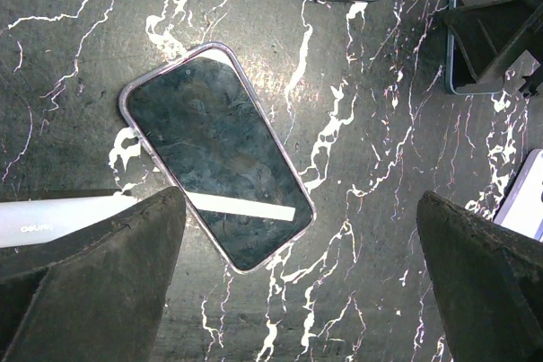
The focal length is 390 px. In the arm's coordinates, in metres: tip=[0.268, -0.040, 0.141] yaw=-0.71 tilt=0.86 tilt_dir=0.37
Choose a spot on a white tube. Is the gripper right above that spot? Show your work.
White tube: pixel (30, 220)
Where the gripper would land: (215, 154)
Offset right in the image ≈ -0.101 m
Offset up in the image ≈ -0.027 m
Image right, in the arm's axes = (cos(yaw), sin(yaw)) = (cos(-0.71), sin(-0.71)) = (0.758, -0.652)
Image up, in the arm's axes = (-sin(yaw), cos(yaw)) = (0.652, 0.758)
Move = offset right × image right + offset up × image up = -0.101 × (0.758, -0.652) + (-0.027) × (0.652, 0.758) = (-0.094, 0.045) m
Target = tip + move = (0.268, -0.040) + (-0.094, 0.045) = (0.174, 0.005) m
Distance to move = √((-0.094)² + 0.045²) = 0.104 m
Lined up (within 0.02 m)? 0.104 ≥ 0.02, so no
